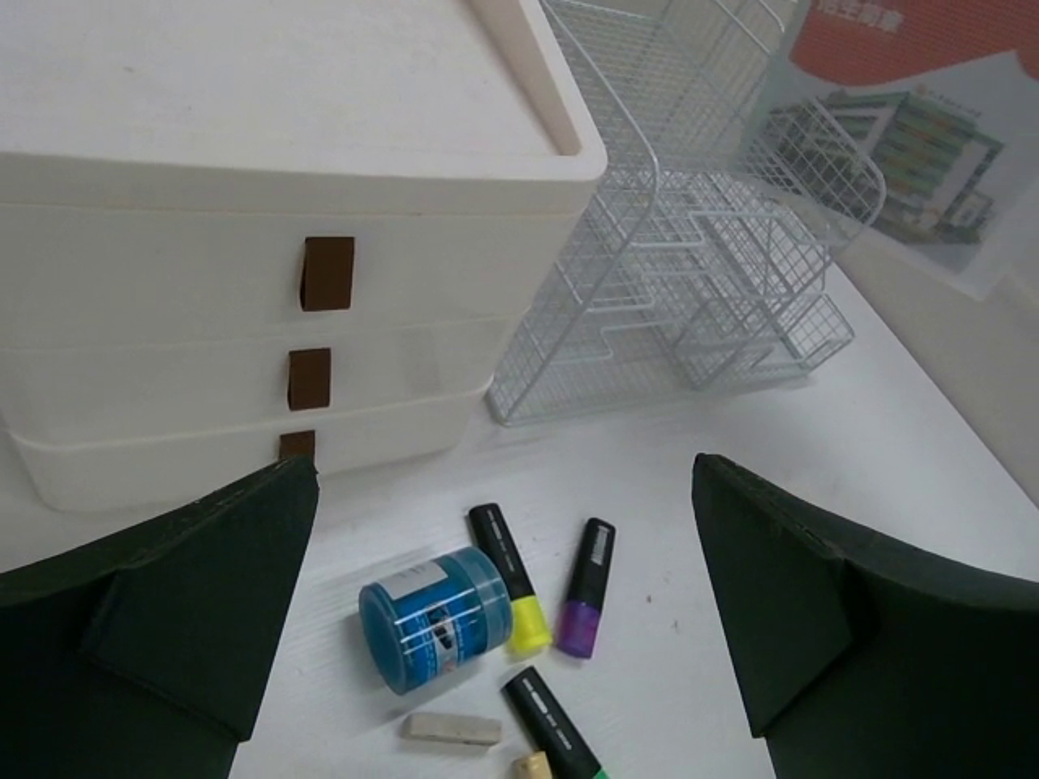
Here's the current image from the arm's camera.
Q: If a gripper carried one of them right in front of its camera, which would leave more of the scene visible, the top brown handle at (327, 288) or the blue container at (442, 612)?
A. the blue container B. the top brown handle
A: B
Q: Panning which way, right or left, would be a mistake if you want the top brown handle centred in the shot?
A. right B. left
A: A
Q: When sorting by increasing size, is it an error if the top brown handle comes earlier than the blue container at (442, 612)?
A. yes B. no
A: B
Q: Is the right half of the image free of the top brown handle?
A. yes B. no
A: A
